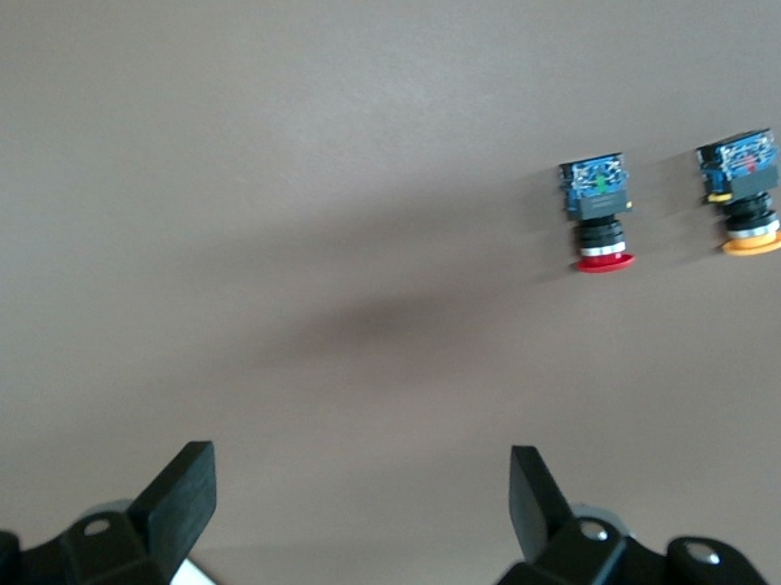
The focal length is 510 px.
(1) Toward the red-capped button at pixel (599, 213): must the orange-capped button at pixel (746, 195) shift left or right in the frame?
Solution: Left
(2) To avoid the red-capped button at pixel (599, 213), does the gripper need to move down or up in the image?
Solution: Down
